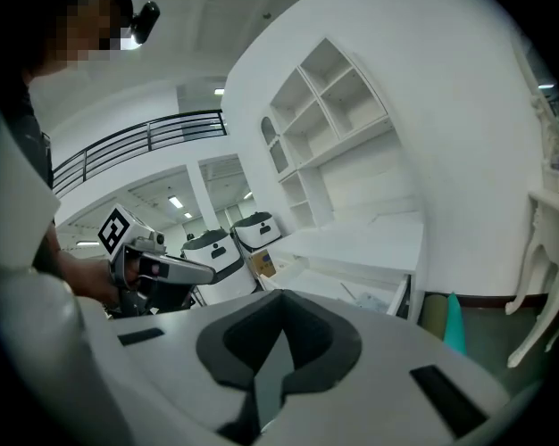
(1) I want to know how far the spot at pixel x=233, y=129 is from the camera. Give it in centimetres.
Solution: roughly 221.8 centimetres
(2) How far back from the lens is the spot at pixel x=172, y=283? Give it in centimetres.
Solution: roughly 14.5 centimetres
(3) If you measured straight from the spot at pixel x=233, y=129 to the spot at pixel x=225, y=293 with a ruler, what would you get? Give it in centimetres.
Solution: roughly 271.1 centimetres
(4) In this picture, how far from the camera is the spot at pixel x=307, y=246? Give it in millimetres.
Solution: roughly 796 millimetres
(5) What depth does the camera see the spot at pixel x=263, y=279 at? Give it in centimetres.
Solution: roughly 65.4 centimetres
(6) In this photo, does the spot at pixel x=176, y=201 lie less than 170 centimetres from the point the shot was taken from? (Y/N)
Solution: N
